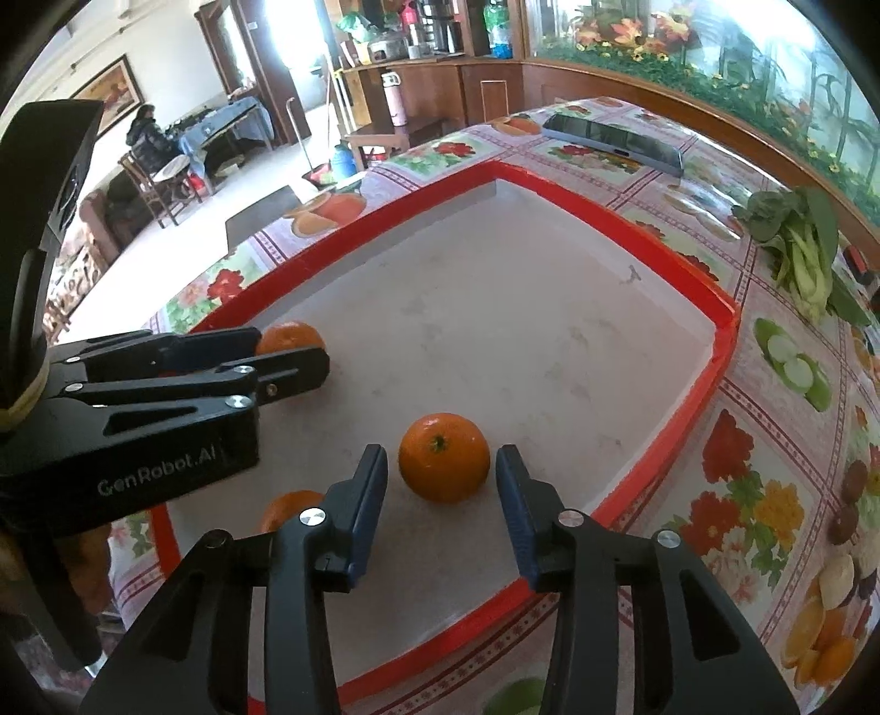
Q: Compute the depth of the stem-up orange in camera coordinates.
[A] 11 cm [B] 18 cm
A: [A]
Q: How much is the width of the stem-up orange?
[A] 7 cm [B] 3 cm
A: [B]
